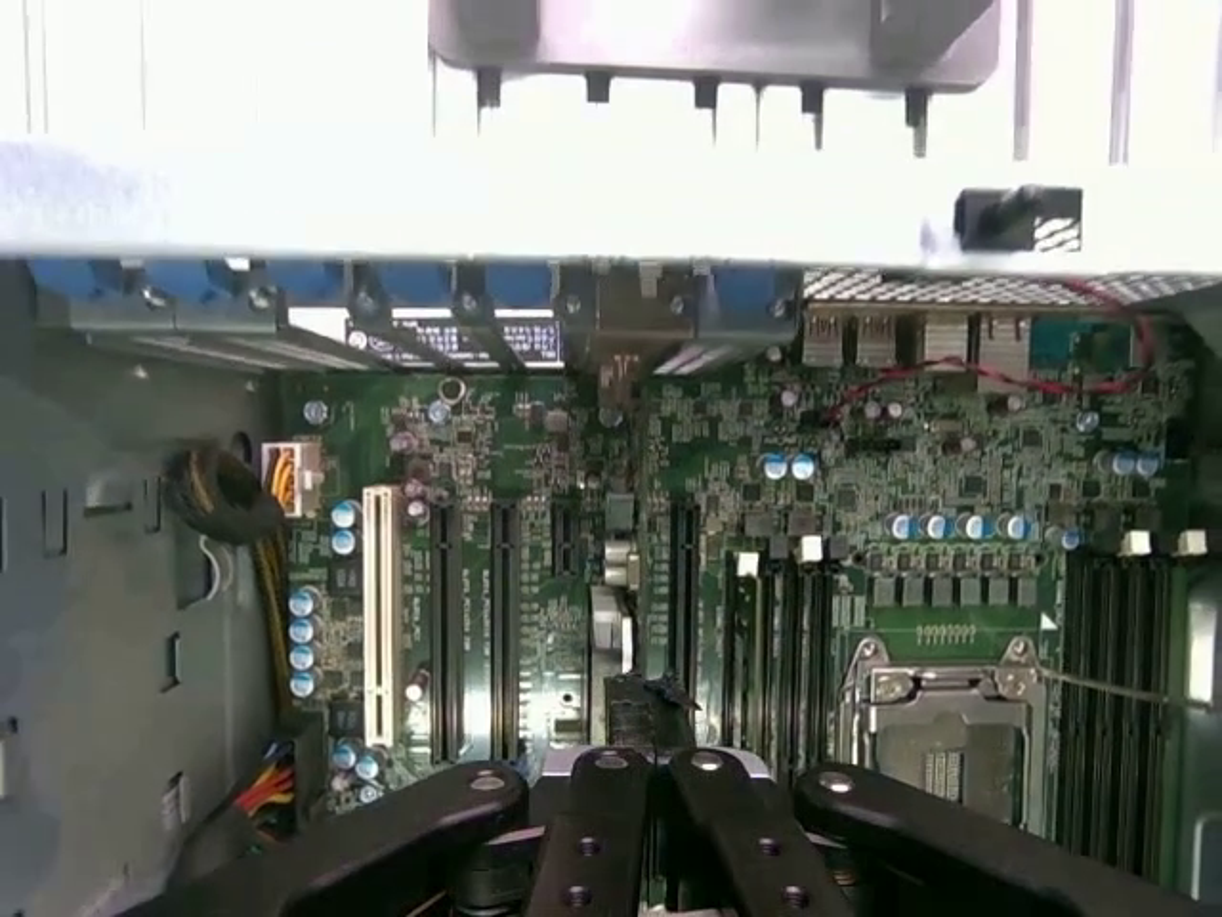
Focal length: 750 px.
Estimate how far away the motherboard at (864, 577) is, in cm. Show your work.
Physical size ≈ 31.1 cm
Endpoints: (293, 535), (1173, 600)
Size in pixels = sqrt((1173 - 293)^2 + (600 - 535)^2) = 882 px
Depth = focal length * physical size / size in pixels = 750 * 31.1 / 882 = 26.4 cm
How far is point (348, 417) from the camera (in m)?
0.254
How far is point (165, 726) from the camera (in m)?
0.195
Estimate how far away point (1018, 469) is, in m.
0.265
